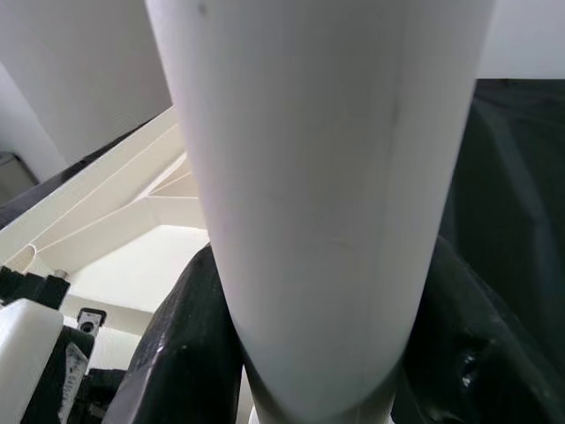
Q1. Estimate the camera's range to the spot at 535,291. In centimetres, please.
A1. 21.0 cm

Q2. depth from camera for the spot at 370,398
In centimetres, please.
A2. 6.4 cm

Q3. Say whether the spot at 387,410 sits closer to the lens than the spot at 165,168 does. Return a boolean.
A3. true

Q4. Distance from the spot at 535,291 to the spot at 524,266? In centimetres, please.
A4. 2.0 cm

